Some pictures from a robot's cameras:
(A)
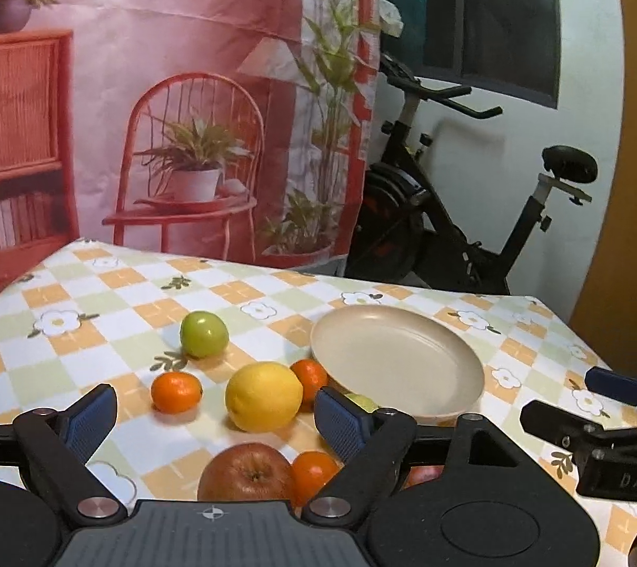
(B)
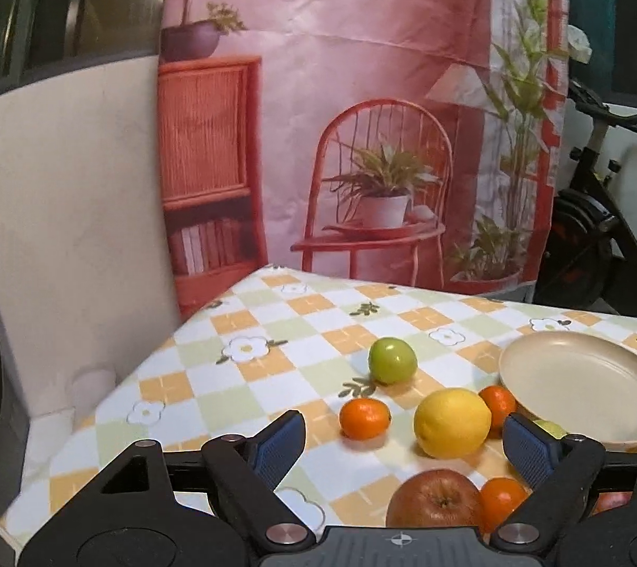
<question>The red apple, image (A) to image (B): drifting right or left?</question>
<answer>Right.</answer>
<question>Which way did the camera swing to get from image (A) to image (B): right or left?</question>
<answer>Left.</answer>
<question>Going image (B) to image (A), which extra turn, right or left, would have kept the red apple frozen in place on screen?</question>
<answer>Left.</answer>
